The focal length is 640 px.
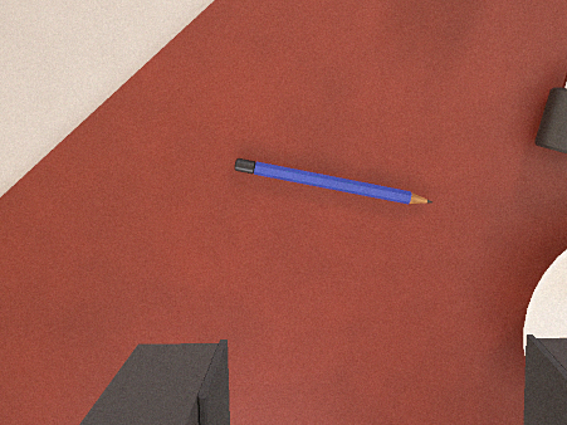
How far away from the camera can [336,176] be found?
15.21 inches

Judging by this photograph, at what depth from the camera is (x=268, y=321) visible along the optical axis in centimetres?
40.6

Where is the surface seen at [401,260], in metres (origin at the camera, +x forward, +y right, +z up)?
(0.395, 0.073, -0.030)

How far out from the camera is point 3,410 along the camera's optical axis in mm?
426

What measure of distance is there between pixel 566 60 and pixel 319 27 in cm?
14.7

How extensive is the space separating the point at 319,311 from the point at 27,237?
184 millimetres

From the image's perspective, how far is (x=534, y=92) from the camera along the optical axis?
371mm

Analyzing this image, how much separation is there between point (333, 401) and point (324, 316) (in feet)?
0.187

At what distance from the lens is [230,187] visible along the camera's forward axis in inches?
15.39

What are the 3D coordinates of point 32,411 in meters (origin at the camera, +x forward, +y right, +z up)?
(0.425, -0.158, -0.126)

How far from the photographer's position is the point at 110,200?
0.396 m

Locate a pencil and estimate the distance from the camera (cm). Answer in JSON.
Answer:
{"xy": [328, 181], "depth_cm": 38.0}

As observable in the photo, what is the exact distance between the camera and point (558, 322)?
39.3 centimetres

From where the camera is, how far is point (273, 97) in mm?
379

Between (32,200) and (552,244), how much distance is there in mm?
319
